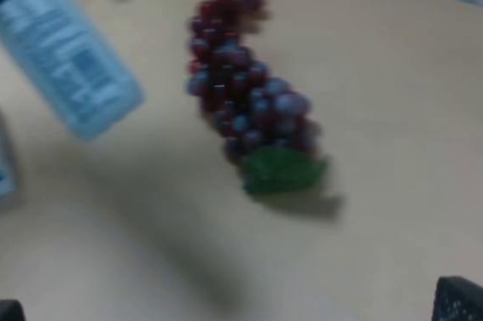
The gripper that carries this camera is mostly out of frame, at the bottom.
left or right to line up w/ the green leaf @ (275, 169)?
right
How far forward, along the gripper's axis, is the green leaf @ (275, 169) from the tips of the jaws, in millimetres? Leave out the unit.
283
